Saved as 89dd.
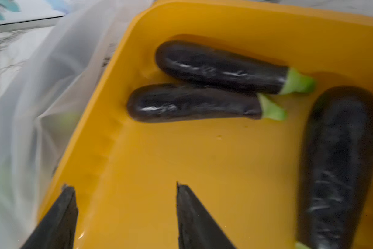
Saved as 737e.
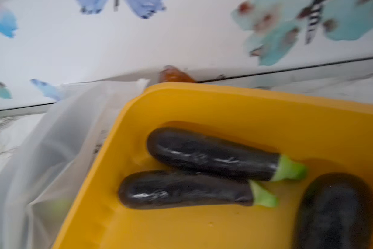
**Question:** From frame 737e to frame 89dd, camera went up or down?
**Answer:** down

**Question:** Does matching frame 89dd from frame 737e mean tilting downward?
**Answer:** yes

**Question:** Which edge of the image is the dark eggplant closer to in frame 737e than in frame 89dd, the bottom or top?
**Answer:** bottom

